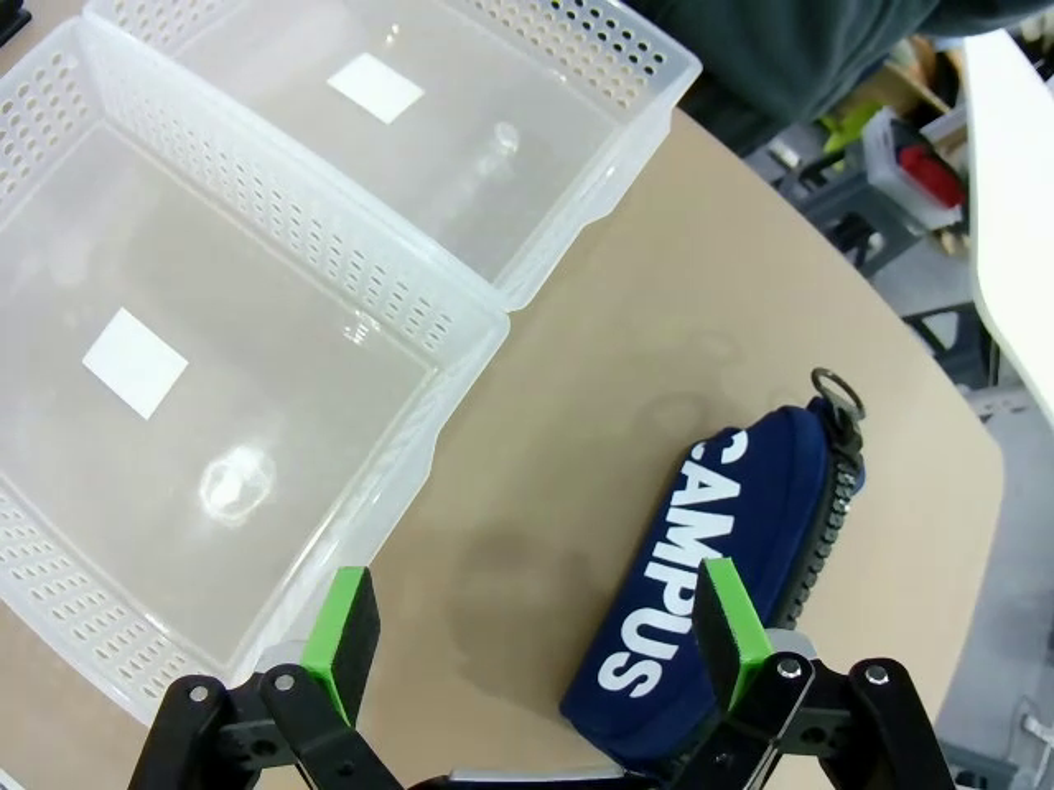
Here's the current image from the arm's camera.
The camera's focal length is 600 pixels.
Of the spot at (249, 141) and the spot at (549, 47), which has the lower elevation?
The one that's lower is the spot at (549, 47).
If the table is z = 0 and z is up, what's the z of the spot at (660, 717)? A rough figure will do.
Measured up from the table, the spot at (660, 717) is at 73 millimeters.
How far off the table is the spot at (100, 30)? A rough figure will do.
The spot at (100, 30) is 73 millimeters above the table.
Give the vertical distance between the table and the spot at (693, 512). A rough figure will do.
Relative to the table, the height of the spot at (693, 512) is 31 millimeters.
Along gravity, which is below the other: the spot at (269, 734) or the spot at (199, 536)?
The one that's lower is the spot at (199, 536).
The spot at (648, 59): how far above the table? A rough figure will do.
Relative to the table, the height of the spot at (648, 59) is 57 millimeters.
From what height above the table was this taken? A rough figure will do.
The lens's height over the table is 288 millimeters.
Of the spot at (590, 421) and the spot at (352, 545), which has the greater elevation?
Of the spot at (590, 421) and the spot at (352, 545), the spot at (352, 545) is higher.
